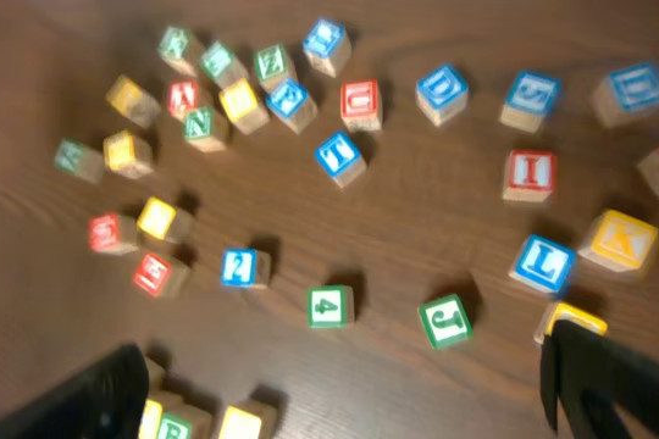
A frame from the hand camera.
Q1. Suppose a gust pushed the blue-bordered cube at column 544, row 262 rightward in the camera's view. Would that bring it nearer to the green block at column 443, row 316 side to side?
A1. No

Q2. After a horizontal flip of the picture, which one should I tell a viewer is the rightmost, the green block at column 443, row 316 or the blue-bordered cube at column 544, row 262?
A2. The green block

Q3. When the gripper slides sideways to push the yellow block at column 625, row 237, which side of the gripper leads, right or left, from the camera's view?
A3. Right

